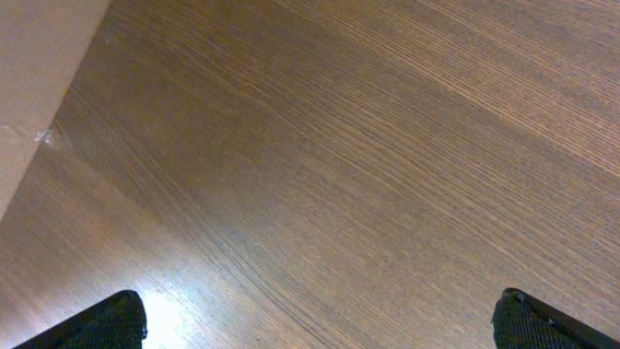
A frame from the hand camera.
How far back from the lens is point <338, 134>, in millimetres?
356
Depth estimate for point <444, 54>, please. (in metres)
0.329
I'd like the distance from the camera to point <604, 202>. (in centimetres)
27.9
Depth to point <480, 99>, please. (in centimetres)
31.6
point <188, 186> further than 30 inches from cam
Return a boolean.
false
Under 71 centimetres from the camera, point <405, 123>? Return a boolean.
true
